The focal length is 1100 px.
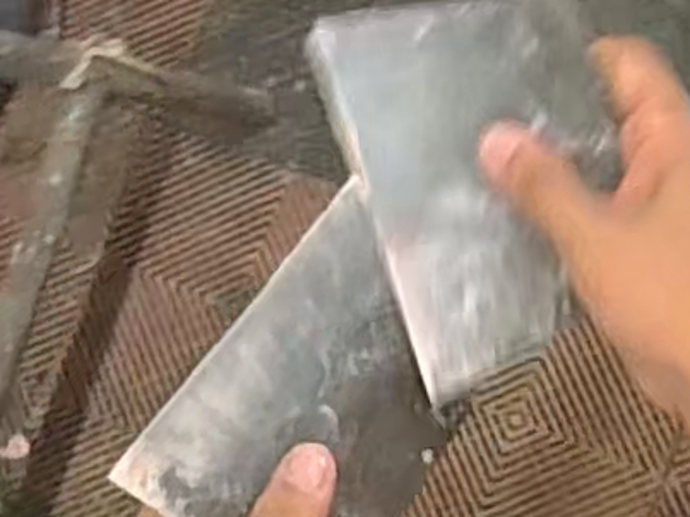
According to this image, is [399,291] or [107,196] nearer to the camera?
[399,291]

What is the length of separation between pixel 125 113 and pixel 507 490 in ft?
2.353

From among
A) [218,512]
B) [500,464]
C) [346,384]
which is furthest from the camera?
[500,464]

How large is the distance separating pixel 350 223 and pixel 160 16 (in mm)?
1247

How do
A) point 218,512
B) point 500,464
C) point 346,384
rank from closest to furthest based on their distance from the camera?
point 218,512 → point 346,384 → point 500,464

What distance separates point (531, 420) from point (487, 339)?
3.389ft

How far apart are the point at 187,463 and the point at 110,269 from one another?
1207 mm

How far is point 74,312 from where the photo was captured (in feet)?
4.977

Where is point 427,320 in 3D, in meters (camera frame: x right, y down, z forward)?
(0.032, 0.024, 0.423)

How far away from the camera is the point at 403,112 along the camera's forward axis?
0.425 m

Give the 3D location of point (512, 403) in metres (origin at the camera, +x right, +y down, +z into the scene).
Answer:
(0.219, 0.189, 1.428)

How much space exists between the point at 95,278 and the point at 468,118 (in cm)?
117.8

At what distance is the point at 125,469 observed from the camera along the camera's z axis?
35.5cm

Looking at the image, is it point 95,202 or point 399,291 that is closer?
point 399,291

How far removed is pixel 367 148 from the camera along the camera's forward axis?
42.4 cm

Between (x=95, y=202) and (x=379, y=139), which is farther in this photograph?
(x=95, y=202)

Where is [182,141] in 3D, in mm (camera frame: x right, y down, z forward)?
(-224, -162, 1548)

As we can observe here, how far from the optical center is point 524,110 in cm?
42.2

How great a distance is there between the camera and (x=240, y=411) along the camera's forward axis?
0.381 meters

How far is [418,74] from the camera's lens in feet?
1.390

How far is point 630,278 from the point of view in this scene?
380 mm

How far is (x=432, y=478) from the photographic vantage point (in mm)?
1436

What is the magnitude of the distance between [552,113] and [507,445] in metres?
1.066
